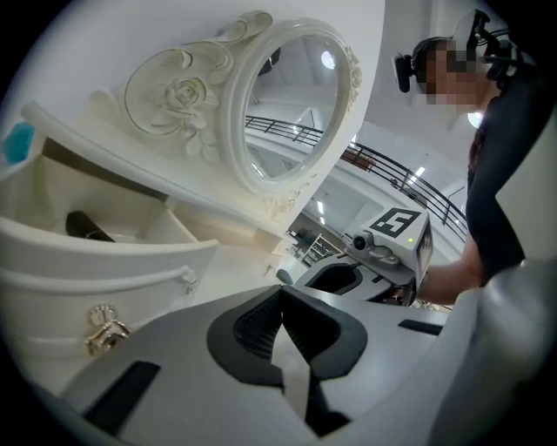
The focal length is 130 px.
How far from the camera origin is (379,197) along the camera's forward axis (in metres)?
2.369

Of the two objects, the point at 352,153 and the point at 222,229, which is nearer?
the point at 222,229

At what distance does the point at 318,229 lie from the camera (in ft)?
16.145

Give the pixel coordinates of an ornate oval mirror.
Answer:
(291,105)

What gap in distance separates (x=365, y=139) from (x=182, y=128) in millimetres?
4691

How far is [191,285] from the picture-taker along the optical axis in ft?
0.279

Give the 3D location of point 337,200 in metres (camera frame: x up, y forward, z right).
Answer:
(0.681, 4.033, 1.853)

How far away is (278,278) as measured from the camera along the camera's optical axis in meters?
0.324

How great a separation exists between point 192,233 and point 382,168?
3957 millimetres

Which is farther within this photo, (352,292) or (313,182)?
(313,182)

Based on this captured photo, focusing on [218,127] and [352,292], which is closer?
[352,292]

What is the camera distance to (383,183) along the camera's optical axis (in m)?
2.330

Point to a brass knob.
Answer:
(103, 325)

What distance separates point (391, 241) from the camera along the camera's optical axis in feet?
0.386

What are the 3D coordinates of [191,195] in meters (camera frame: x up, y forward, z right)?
(0.028, 0.126, -0.096)

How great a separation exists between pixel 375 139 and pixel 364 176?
177.3 cm

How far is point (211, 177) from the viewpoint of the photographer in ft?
0.841

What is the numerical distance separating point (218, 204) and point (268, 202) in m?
0.316

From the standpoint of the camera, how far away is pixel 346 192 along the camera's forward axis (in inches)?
124.20
